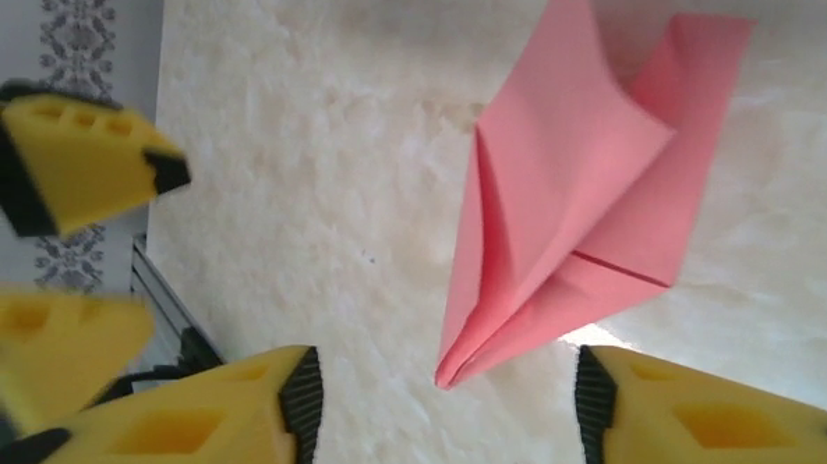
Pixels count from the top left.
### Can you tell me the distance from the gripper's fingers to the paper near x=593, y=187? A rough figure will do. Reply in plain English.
Distance from the claw tips to the paper near x=593, y=187 is estimated at 90 mm.

